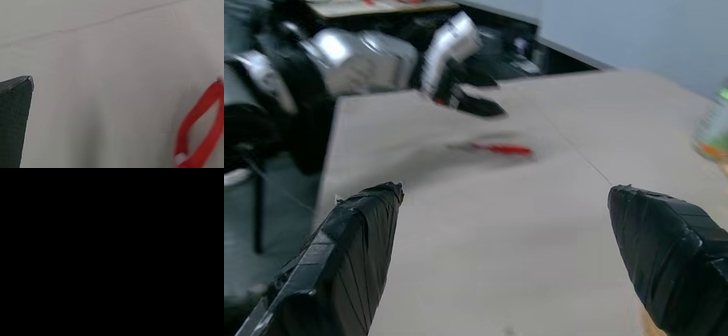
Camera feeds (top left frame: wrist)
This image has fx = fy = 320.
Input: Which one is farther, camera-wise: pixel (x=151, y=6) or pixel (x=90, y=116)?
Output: pixel (x=151, y=6)
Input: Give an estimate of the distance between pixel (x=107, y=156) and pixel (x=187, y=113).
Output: roughly 50 millimetres
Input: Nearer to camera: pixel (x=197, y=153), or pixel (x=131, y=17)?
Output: pixel (x=197, y=153)
